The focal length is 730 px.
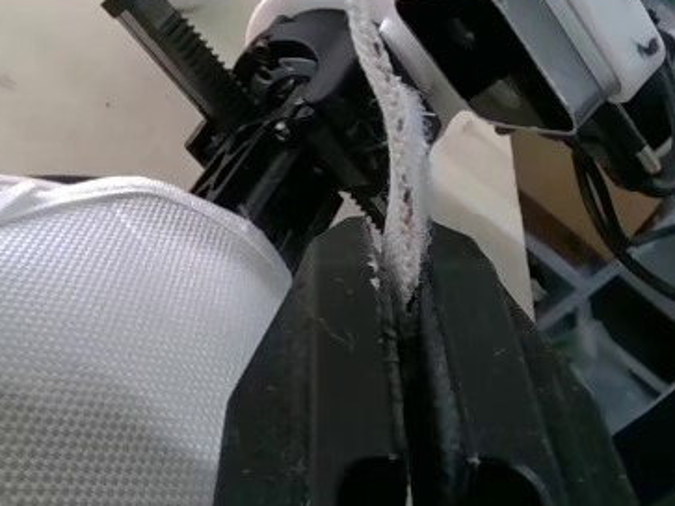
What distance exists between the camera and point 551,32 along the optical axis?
13.8cm

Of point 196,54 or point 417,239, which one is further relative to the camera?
point 196,54

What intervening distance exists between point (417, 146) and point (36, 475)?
0.059 meters

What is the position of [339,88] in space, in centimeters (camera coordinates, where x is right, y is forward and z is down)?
(0.0, 16.6, -3.8)

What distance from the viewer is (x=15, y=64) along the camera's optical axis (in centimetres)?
23.0

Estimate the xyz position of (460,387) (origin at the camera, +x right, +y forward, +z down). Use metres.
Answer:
(0.010, 0.064, 0.011)

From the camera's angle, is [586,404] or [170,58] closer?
[586,404]

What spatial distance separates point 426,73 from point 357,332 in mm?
126

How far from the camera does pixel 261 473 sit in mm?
60

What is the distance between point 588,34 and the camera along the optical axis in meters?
0.140

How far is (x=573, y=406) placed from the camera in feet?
0.214

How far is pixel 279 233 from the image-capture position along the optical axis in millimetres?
174

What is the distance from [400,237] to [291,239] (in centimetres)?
9.9

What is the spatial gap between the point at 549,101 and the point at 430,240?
0.268 feet

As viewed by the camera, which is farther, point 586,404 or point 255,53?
point 255,53

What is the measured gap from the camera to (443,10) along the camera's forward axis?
145 millimetres

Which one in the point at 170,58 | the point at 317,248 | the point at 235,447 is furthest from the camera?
the point at 170,58

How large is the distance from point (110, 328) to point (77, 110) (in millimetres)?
147

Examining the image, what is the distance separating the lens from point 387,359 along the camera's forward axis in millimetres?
66

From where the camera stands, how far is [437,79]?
182 mm

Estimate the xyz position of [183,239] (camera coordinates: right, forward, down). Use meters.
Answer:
(-0.030, 0.140, -0.003)

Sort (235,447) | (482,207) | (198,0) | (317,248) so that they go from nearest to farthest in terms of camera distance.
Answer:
(235,447) → (317,248) → (198,0) → (482,207)
